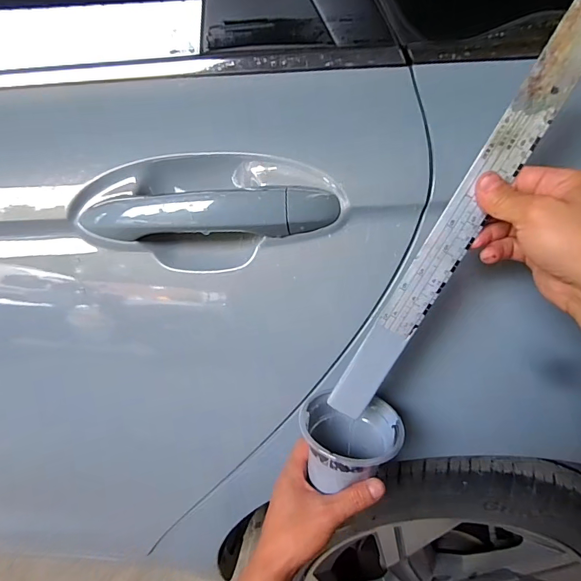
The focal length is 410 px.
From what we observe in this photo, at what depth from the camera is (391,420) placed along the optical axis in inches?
14.58

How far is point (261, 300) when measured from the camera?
4.856 ft

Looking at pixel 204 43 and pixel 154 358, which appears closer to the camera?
pixel 204 43

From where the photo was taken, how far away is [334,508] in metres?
0.335

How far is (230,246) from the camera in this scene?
0.420 metres

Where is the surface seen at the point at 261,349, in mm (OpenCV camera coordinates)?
(-109, 221, 1484)

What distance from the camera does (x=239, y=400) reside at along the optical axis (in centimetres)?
149.2

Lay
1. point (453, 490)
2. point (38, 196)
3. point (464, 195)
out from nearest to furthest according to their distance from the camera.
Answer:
point (464, 195)
point (38, 196)
point (453, 490)

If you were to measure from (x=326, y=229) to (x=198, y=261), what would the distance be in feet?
0.433

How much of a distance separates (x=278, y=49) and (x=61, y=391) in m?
1.215

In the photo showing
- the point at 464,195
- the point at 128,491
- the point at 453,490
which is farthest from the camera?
the point at 128,491

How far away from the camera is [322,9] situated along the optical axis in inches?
16.69

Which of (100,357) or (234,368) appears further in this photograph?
(234,368)

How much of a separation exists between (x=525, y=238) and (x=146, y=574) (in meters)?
1.131

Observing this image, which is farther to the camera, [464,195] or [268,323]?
[268,323]

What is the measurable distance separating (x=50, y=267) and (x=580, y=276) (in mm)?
1244

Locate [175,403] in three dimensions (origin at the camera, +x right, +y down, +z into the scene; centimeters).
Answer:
(-41.0, 40.6, 142.2)

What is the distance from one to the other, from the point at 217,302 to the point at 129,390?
42.4 cm

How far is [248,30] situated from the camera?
434mm

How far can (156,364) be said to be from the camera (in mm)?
1407

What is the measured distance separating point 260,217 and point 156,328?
1140 millimetres

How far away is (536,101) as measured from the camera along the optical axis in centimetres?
30.2

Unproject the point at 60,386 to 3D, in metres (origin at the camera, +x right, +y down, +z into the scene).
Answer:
(-0.715, 0.304, 1.249)
